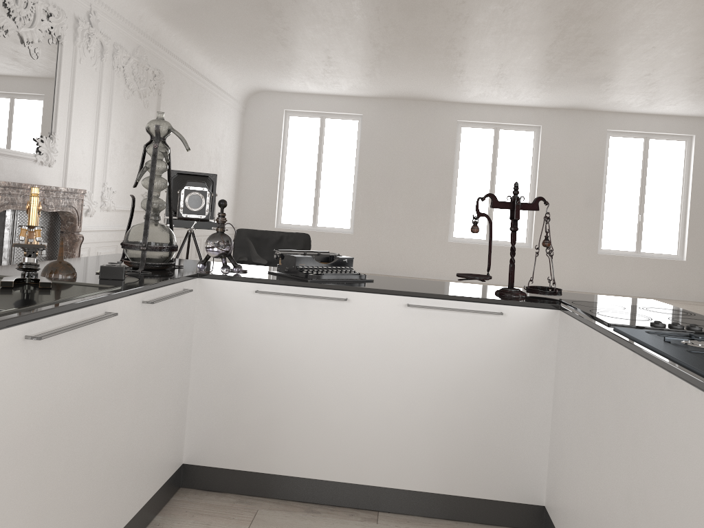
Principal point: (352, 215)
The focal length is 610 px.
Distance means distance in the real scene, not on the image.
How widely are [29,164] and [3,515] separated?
5.42 m

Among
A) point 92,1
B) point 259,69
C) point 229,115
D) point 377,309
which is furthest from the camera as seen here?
point 229,115

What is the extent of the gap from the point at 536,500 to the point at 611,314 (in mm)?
817

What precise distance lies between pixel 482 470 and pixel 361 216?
10908mm

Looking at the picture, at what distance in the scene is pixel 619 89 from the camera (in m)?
10.8

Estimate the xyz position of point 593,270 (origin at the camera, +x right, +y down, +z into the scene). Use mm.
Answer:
(5088, 1161, 12797)

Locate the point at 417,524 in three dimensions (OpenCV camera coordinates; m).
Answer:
(0.25, 1.19, 2.35)

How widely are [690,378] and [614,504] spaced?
576mm

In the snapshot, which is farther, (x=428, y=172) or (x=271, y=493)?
(x=428, y=172)

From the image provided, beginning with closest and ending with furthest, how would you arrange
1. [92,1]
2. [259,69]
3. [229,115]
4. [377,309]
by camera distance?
[377,309], [92,1], [259,69], [229,115]

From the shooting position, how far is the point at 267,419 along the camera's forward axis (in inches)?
97.1

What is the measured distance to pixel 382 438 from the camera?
242cm

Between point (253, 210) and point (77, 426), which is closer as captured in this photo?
point (77, 426)

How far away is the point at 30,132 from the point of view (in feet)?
19.8

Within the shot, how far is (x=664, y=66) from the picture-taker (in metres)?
9.18

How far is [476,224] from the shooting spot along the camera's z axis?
8.26 feet

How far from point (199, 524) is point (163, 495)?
0.20 meters

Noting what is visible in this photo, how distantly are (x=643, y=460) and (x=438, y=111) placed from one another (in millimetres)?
12040

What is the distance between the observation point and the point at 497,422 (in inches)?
93.8

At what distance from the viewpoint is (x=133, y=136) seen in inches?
325

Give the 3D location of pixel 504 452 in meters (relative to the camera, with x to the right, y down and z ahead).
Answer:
(0.60, 0.93, 2.38)

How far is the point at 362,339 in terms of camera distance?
2.43 metres
